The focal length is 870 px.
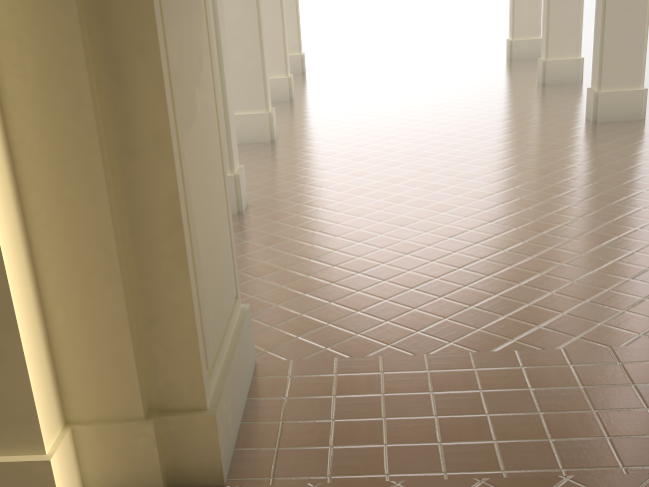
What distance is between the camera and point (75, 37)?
147 inches

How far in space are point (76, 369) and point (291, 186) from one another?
6420 mm

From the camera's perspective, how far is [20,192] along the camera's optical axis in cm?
394

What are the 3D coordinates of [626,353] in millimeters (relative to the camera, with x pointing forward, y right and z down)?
(5625, 1950, 714)

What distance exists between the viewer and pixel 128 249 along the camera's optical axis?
412 centimetres

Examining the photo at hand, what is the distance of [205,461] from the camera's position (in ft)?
14.4

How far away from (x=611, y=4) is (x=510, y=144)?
2.47 metres

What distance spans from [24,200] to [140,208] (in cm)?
51

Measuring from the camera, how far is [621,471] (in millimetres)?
4348

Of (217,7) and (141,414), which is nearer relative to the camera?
(141,414)

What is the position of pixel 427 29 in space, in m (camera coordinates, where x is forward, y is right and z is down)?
(28.93, 3.29, -6.82)

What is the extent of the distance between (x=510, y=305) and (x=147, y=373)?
317cm

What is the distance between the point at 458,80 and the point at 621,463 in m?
14.0

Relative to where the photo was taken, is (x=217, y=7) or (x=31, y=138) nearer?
(x=31, y=138)

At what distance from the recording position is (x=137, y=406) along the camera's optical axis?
426cm

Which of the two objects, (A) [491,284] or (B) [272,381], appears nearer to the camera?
(B) [272,381]

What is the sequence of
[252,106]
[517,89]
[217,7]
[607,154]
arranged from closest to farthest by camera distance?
1. [217,7]
2. [607,154]
3. [252,106]
4. [517,89]

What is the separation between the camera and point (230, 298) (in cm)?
528

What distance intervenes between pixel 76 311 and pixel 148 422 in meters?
0.65

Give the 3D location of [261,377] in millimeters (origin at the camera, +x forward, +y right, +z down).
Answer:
(5625, -410, 873)

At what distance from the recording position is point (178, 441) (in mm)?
4371

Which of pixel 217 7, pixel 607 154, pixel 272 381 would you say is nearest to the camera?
pixel 272 381

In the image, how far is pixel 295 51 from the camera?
2027 cm
